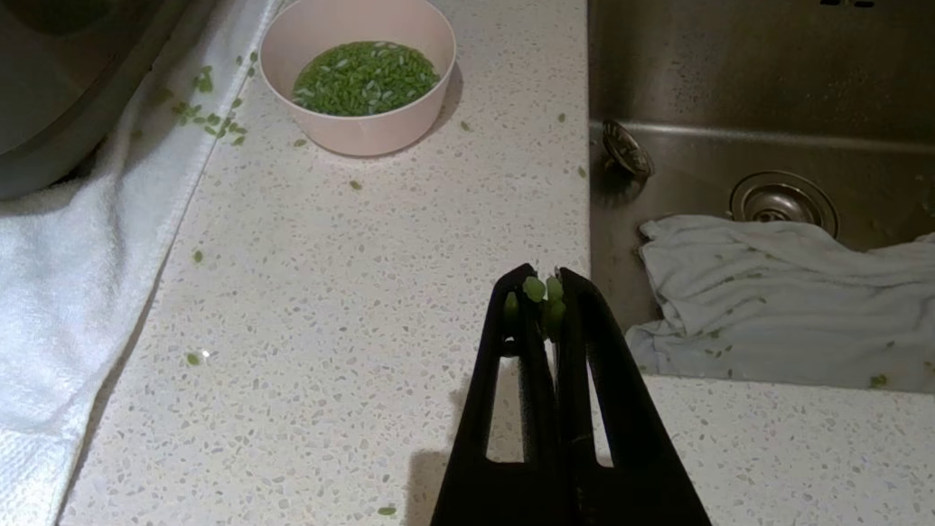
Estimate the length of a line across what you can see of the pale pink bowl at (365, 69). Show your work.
Actual size: about 12.4 cm
Endpoints: (264, 36), (443, 95)
Apparent size = sqrt((443 - 264)^2 + (95 - 36)^2) = 188 px
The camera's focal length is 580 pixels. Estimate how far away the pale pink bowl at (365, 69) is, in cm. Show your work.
Depth = focal length * actual size / apparent size = 580 * 12.4 / 188 = 38.3 cm
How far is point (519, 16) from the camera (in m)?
0.429
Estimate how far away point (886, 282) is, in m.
0.589
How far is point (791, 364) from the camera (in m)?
0.549
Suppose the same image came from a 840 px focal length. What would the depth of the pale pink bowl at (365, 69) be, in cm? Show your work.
Depth = focal length * actual size / apparent size = 840 * 12.4 / 188 = 55.4 cm
